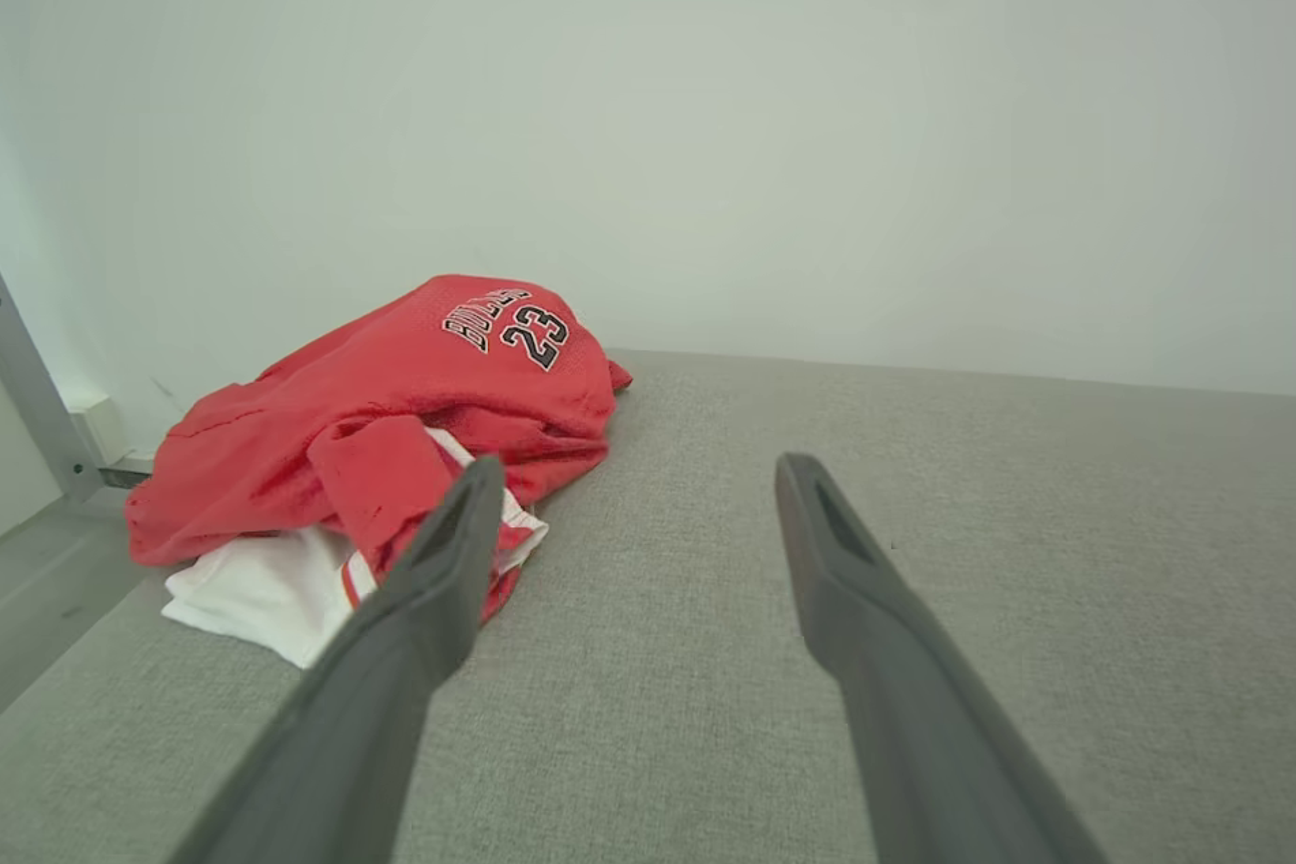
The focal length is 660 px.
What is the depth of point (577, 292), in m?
0.679
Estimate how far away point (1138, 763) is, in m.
0.211
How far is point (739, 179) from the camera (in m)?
0.598
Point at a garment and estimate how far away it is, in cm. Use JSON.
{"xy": [299, 451], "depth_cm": 27.7}
